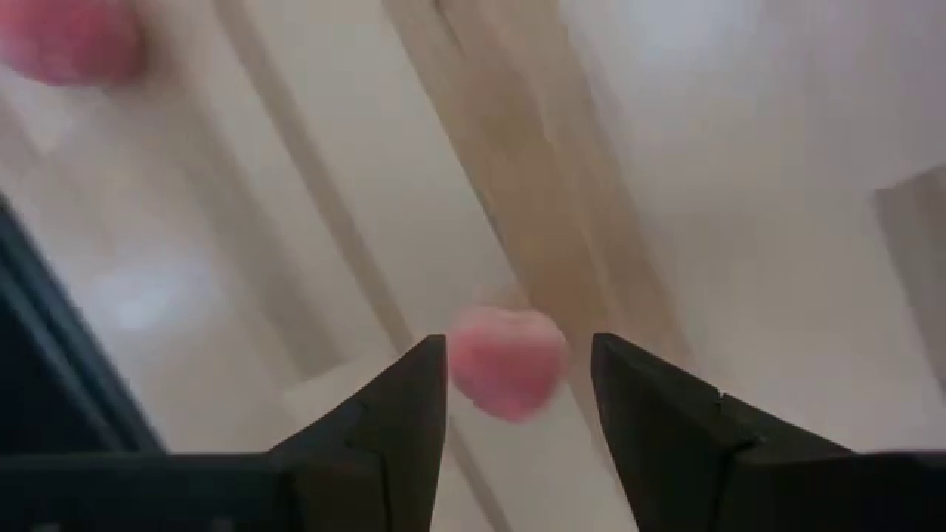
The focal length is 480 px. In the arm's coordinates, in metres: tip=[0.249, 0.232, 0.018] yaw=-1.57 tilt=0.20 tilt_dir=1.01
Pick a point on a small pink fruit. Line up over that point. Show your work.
Small pink fruit: at (510, 367)
Going straight down, the gripper lands at: (528, 308)
Error right in the image ≈ -0.003 m
Error up in the image ≈ -0.007 m
Image right, in the arm's axes = (cos(yaw), sin(yaw)) = (cos(-1.57), sin(-1.57)) = (0.001, -1.000)
Image up, in the arm's axes = (-sin(yaw), cos(yaw)) = (1.000, 0.001)
Move = error right × image right + error up × image up = -0.003 × (0.001, -1.000) + (-0.007) × (1.000, 0.001) = (-0.007, 0.003) m
Target = tip + move = (0.249, 0.232) + (-0.007, 0.003) = (0.242, 0.235) m
Length of the move = √((-0.007)² + 0.003²) = 0.008 m
Lined up before moving (within 0.02 m)? 0.008 < 0.02, so yes
